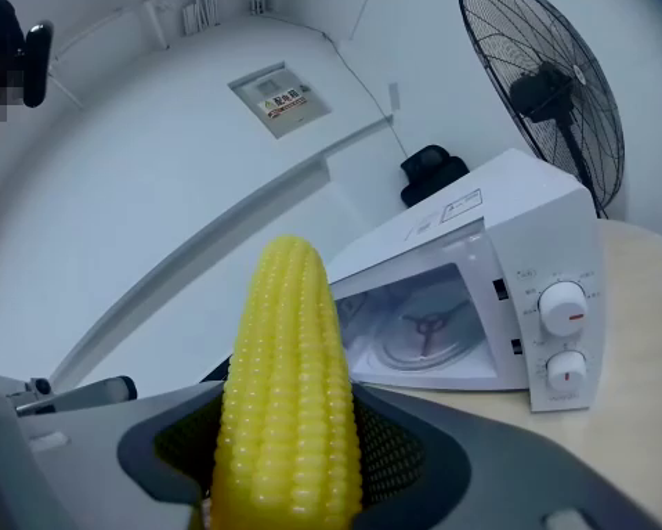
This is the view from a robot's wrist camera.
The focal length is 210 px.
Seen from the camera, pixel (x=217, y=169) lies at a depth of 100.2 centimeters.
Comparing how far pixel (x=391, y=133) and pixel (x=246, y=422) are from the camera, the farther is pixel (x=391, y=133).
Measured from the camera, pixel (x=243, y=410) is 5.8 centimeters away.
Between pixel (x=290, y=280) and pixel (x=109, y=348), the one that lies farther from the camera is pixel (x=109, y=348).
